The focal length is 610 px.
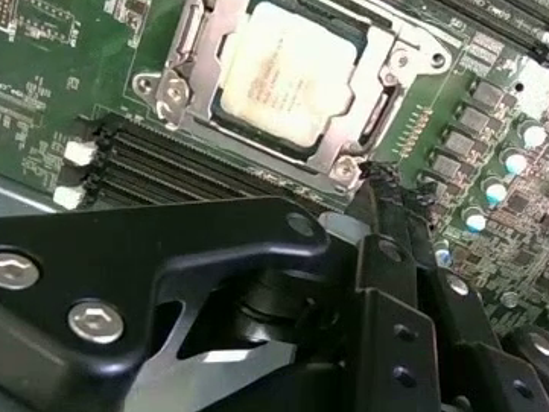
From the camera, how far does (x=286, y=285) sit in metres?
0.11

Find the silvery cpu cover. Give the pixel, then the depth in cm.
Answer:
[393,70], 21.6 cm

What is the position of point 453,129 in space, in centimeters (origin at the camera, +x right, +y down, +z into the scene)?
(6.7, -2.9, 22.3)

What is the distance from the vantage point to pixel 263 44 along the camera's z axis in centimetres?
21.6

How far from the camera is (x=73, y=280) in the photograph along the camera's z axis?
7.9 cm

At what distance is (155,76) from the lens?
0.23 m

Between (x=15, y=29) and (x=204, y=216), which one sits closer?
(x=204, y=216)

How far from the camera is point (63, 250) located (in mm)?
83

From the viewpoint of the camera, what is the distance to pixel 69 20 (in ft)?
0.76

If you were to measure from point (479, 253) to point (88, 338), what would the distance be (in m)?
0.21

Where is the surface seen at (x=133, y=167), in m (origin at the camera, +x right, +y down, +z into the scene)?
(-0.056, -0.015, 0.250)

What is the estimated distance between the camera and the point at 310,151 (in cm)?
23.4

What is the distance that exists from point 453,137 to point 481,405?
0.501 ft

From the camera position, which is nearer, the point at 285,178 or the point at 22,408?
the point at 22,408

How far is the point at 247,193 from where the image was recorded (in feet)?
0.82

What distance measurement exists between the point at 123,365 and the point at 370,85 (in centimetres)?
16.8

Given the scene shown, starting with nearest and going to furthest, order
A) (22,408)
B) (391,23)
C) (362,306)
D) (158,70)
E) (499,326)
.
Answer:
(22,408) < (362,306) < (391,23) < (158,70) < (499,326)

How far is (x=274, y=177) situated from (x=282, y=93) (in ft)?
0.12
